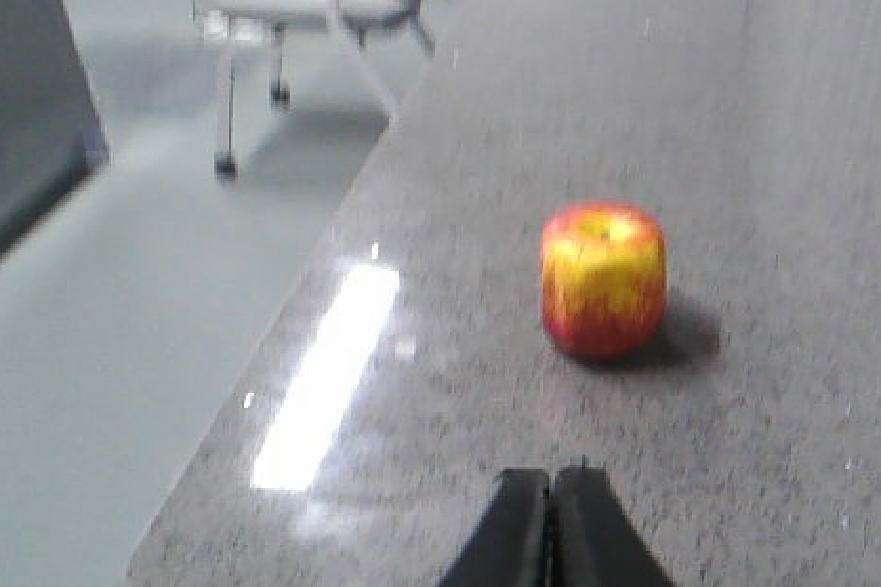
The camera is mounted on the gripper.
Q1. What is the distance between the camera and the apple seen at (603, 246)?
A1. 44.8 cm

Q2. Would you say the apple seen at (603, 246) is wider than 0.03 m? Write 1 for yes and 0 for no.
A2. 1

